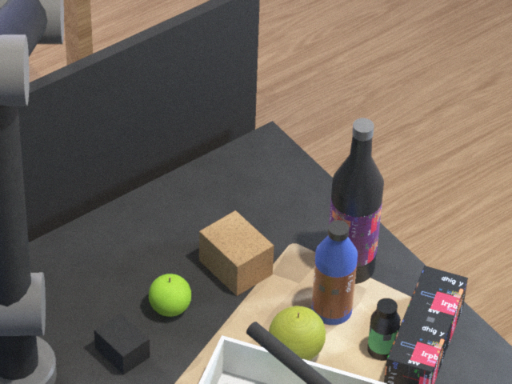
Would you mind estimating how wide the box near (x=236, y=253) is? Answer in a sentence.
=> I'd say 0.12 m.
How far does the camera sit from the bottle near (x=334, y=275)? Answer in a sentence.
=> I'd estimate 2.68 m.
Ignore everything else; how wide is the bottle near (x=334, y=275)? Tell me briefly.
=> Around 0.06 m, I'd say.
